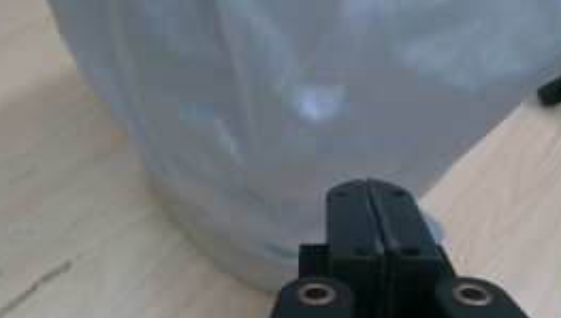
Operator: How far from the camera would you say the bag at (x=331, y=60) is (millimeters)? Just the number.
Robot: 112
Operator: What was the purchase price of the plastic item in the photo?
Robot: The purchase price cannot be determined from the photo.
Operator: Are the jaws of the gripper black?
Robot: Yes, the jaws of the gripper are black.
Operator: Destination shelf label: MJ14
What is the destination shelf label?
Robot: The destination shelf label is MJ14.
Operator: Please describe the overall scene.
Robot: A translucent, pale greyish plastic item with a creased surface stands on a light wood-grain surface. A black gripper with two closed jaws extends into view from the bottom edge. Part of a small dark object is visible at the right edge.
